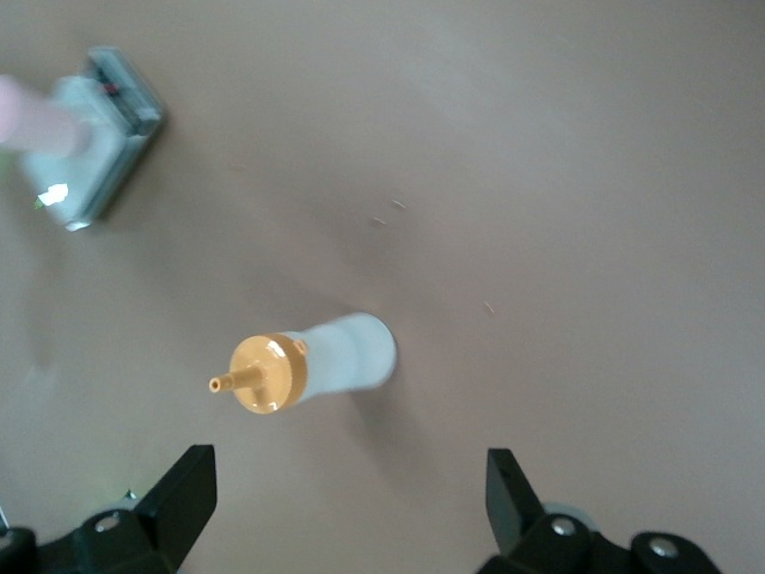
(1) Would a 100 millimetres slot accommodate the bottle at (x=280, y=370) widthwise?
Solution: Yes.
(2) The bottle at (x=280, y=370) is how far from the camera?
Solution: Roughly 301 millimetres.
